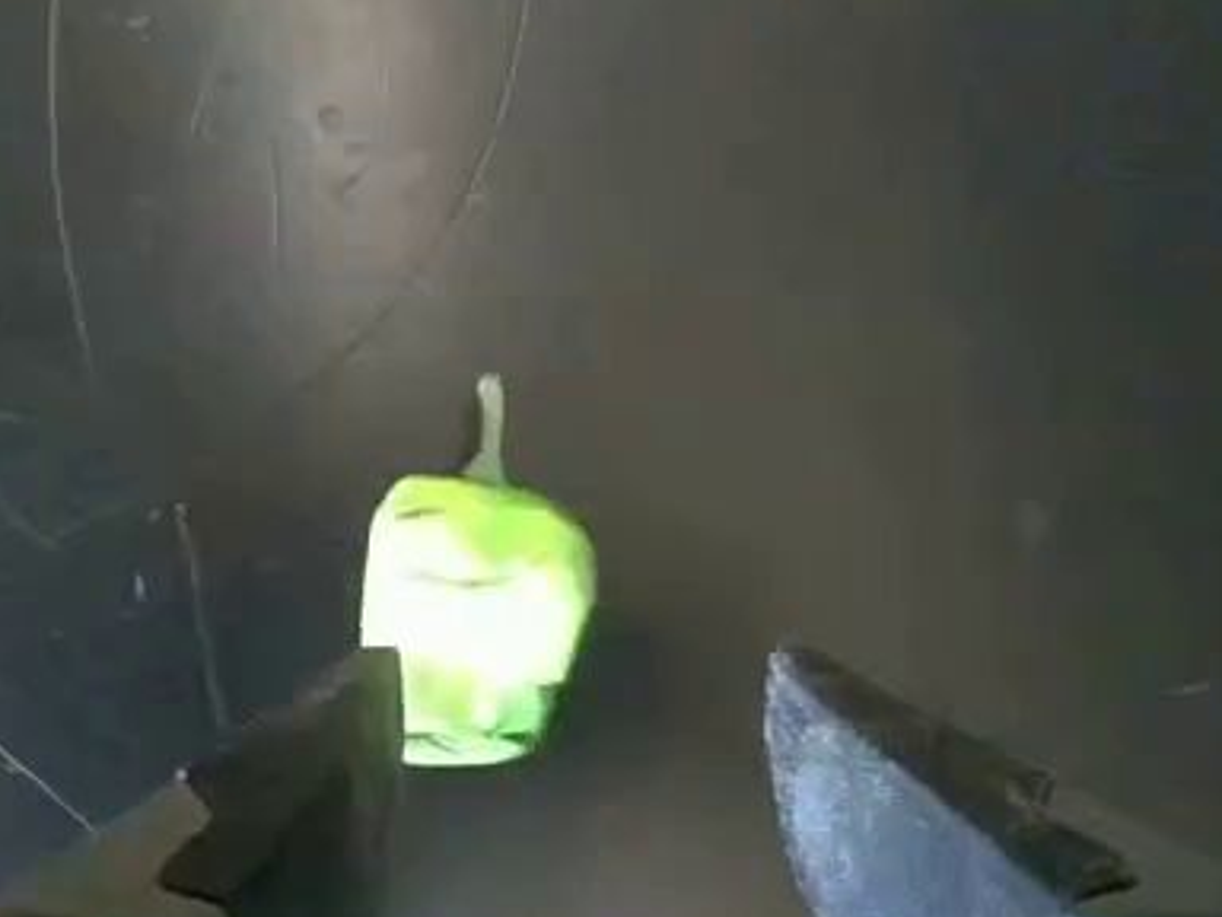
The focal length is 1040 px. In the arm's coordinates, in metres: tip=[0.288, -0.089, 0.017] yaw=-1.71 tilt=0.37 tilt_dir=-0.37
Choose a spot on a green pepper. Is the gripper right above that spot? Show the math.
Green pepper: at (478, 609)
Where the gripper would land: (567, 673)
Offset right in the image ≈ -0.012 m
Offset up in the image ≈ 0.009 m
Image right, in the arm's axes = (cos(yaw), sin(yaw)) = (cos(-1.71), sin(-1.71)) = (-0.139, -0.990)
Image up, in the arm's axes = (-sin(yaw), cos(yaw)) = (0.990, -0.139)
Move = offset right × image right + offset up × image up = -0.012 × (-0.139, -0.990) + 0.009 × (0.990, -0.139) = (0.011, 0.011) m
Target = tip + move = (0.288, -0.089) + (0.011, 0.011) = (0.299, -0.078) m
Length of the move = √(0.011² + 0.011²) = 0.016 m
Lined up (within 0.02 m)? 0.016 < 0.02, so yes
